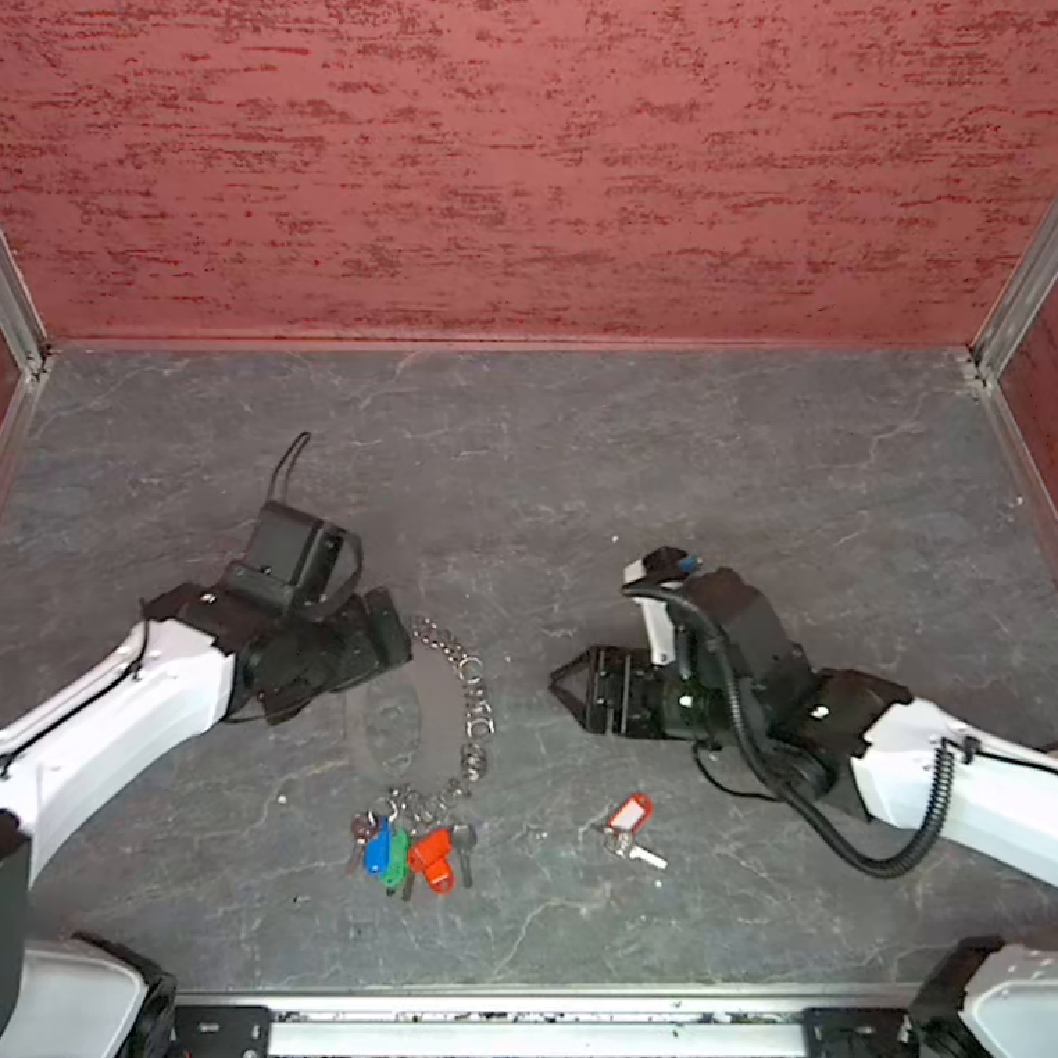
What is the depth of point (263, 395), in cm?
119.9
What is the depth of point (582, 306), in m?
1.229
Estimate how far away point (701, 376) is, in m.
1.216
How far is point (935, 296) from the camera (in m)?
1.214
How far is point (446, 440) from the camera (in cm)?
115.2
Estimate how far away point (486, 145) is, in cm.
104.9
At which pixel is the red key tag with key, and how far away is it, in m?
(633, 814), 0.873 m
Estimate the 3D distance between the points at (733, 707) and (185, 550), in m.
0.615
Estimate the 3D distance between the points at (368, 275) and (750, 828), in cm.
71.5
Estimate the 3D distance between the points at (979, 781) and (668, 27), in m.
0.715
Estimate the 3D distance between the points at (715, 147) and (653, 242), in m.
0.135
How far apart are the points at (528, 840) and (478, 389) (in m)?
0.533
